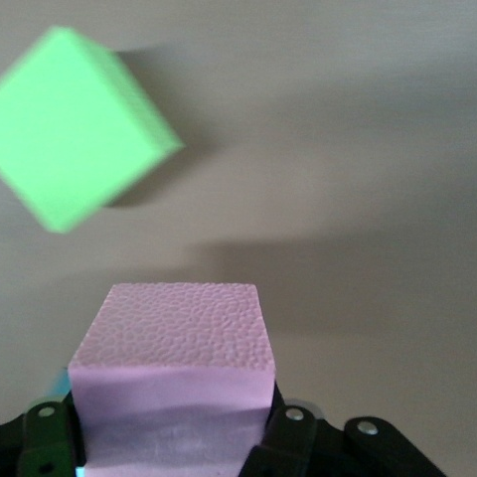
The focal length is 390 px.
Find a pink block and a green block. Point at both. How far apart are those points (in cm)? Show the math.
Pink block: pixel (172, 367), depth ≈ 10.9 cm
Green block: pixel (66, 128), depth ≈ 15.5 cm
Gap across the image ≈ 9.4 cm
Depth gap = 15.5 - 10.9 = 4.6 cm
Distance = √(gap across the image² + depth gap²) = √(9.4² + 4.6²) = 10.5 cm
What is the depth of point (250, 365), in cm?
11.1
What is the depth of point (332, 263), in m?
0.229
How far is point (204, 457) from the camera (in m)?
0.120
